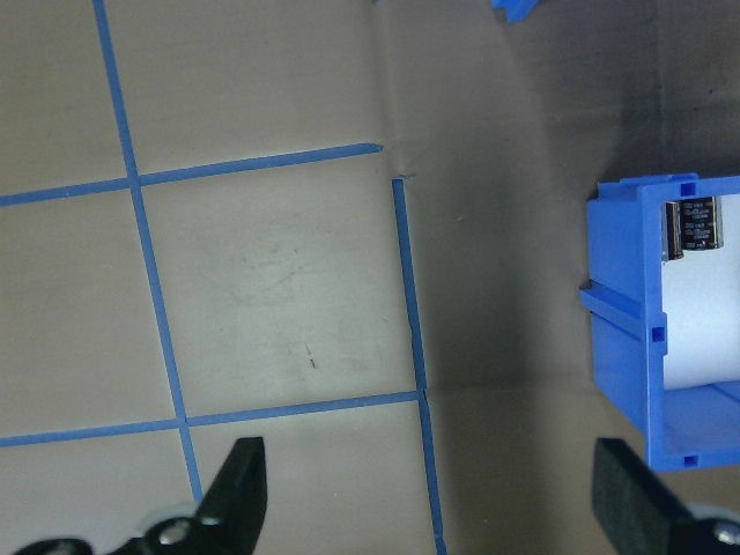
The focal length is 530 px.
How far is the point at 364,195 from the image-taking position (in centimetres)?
48.9

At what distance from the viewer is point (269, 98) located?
478mm

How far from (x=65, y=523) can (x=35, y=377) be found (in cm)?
16.1

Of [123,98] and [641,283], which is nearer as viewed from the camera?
[641,283]

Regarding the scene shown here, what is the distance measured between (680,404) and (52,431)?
0.604 meters

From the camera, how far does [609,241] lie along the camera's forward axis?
43.8cm

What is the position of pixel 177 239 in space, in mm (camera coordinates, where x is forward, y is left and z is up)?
(503, 185, 36)

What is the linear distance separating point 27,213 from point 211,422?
0.265 m

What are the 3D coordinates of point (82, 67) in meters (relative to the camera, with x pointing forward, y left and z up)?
(0.478, 0.262, 0.188)

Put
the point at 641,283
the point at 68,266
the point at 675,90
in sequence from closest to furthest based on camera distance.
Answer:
the point at 641,283 → the point at 675,90 → the point at 68,266

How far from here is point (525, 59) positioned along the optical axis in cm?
46.4

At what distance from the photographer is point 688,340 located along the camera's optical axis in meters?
0.494

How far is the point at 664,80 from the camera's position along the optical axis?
0.463 m

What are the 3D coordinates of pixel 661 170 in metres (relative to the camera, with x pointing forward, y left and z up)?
(0.477, -0.256, 0.096)

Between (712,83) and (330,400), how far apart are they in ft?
1.471

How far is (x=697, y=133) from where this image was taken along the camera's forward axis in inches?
18.50

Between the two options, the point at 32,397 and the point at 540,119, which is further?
the point at 32,397

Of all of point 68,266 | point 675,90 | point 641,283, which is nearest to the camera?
point 641,283

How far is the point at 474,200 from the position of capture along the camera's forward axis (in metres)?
0.487

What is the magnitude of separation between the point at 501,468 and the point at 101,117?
50.4 centimetres

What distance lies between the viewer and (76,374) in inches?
20.85

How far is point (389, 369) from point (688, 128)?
345 mm

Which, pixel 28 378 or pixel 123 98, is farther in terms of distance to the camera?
pixel 28 378
